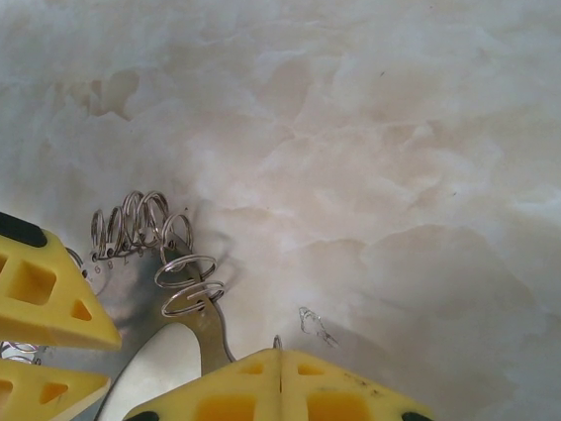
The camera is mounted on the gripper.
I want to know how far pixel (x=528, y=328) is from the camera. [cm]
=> 9.8 centimeters
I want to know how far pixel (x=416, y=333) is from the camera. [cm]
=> 11.1 centimeters
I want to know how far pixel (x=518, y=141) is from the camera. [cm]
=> 11.0 centimeters
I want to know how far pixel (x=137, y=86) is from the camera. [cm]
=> 19.7 centimeters
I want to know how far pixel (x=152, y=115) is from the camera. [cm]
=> 18.6 centimeters
